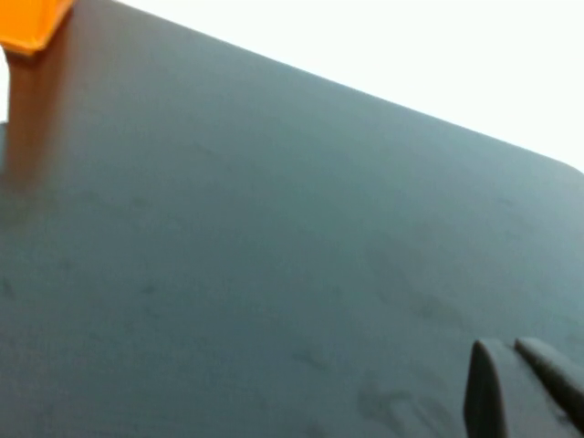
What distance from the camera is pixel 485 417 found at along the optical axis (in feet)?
0.34

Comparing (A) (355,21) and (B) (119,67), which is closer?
(B) (119,67)

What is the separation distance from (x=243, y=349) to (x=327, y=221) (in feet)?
0.42

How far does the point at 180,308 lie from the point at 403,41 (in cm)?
36.9

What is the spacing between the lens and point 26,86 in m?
0.35

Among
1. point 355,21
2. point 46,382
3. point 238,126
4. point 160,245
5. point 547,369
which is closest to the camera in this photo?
point 547,369

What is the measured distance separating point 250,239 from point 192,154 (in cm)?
8.1

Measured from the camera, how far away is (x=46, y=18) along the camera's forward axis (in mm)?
371

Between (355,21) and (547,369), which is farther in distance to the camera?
(355,21)

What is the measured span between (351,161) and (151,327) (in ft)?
0.79

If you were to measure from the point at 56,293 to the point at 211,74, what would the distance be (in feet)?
0.90

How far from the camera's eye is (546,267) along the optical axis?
0.41 metres

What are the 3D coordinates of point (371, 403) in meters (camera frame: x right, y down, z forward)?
(0.037, 0.078, 0.252)

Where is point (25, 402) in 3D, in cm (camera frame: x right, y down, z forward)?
(-9.3, 6.0, 19.5)

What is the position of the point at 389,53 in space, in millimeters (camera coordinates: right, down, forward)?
(92, -167, 523)

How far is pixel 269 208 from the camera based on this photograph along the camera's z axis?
34.0 cm

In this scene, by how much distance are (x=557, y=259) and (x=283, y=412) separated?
29.1 centimetres

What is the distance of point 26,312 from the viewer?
0.732 feet

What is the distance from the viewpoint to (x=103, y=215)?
0.924 ft

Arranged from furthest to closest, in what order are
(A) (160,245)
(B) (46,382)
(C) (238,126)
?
(C) (238,126)
(A) (160,245)
(B) (46,382)

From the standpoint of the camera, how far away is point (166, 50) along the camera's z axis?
18.16 inches

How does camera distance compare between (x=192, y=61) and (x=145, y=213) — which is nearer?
(x=145, y=213)

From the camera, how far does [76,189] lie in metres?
0.29
